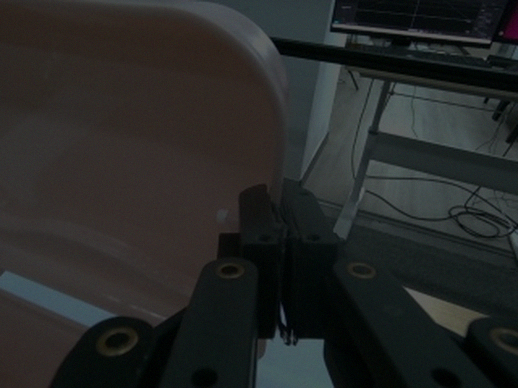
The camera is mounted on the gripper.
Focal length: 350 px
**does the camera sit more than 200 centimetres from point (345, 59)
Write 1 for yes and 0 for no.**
0

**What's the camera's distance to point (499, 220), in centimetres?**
179 centimetres

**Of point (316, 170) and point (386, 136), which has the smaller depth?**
Point (386, 136)

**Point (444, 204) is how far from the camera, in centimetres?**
188 centimetres

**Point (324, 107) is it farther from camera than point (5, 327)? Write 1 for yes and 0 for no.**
1

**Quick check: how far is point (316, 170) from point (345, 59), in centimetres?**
118 centimetres

